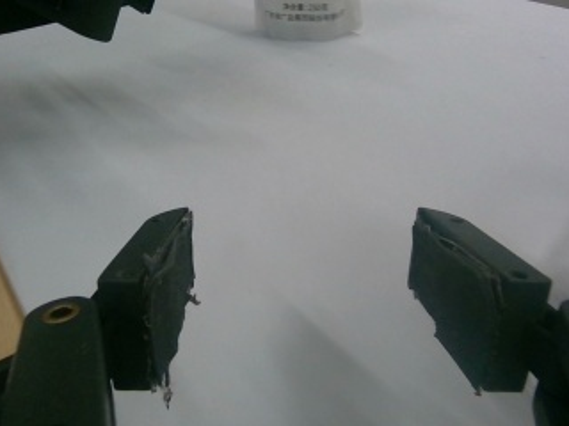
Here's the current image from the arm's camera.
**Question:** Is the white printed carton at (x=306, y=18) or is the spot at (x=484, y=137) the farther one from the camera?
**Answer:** the white printed carton at (x=306, y=18)

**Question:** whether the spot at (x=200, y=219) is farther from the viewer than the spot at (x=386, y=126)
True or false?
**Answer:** false

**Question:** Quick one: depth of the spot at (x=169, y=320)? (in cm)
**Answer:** 7.8 centimetres

